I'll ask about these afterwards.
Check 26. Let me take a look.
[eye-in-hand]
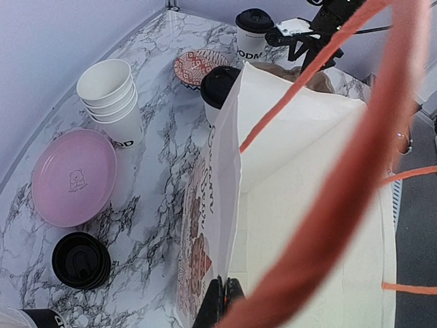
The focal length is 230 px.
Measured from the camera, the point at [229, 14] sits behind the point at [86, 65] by 0.14 m.
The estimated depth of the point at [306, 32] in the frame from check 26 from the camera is 0.34 m.
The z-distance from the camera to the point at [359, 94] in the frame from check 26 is 0.54 m.
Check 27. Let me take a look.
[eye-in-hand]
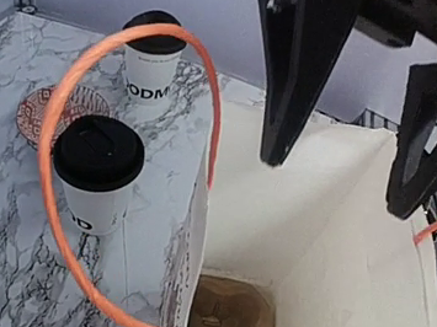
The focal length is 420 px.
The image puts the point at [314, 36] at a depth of 0.13 m.
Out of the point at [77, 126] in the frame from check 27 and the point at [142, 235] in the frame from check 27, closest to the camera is the point at [77, 126] in the frame from check 27.
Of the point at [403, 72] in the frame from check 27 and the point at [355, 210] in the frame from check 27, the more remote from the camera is the point at [403, 72] in the frame from check 27.
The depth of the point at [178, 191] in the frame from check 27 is 0.52 m.
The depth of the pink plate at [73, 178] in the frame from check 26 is 0.39 m.
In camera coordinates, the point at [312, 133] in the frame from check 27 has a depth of 0.26 m.
